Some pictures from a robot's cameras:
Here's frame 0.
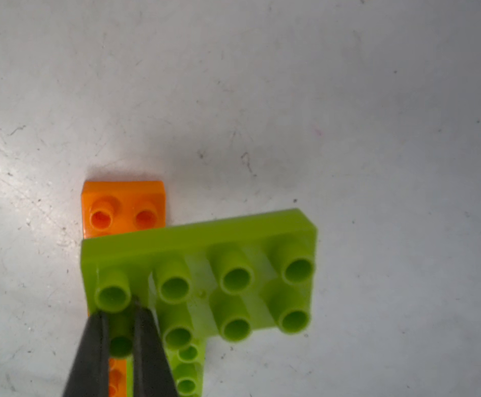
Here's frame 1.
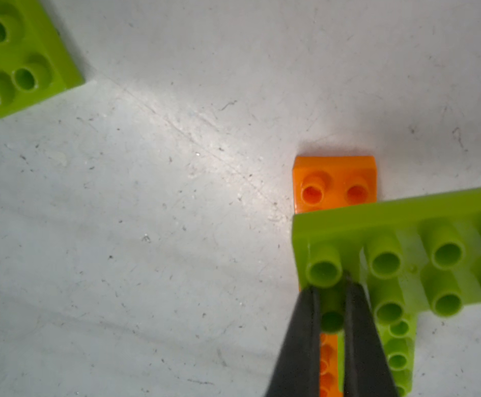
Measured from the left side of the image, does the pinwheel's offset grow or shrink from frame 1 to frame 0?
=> shrink
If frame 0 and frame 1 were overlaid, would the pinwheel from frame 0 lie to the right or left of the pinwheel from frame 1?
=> left
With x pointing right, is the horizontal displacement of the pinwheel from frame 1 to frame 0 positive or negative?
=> negative
